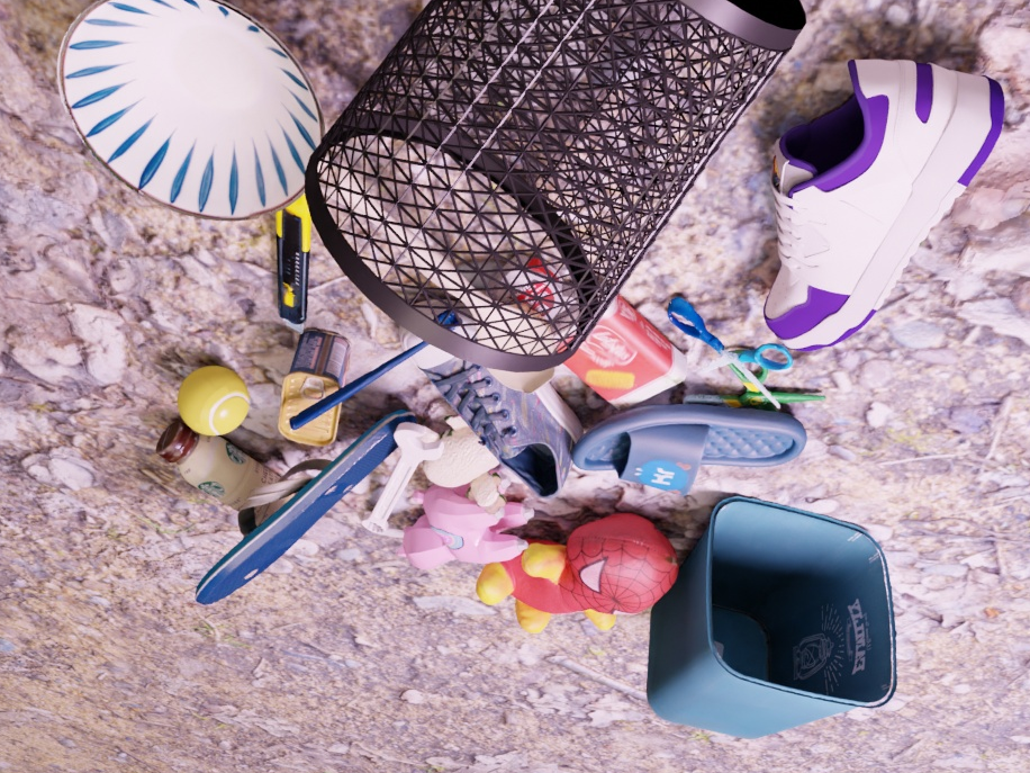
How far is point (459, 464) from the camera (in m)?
0.975
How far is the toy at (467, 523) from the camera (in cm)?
108.3
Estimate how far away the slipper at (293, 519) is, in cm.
100.2
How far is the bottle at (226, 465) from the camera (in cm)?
106.6
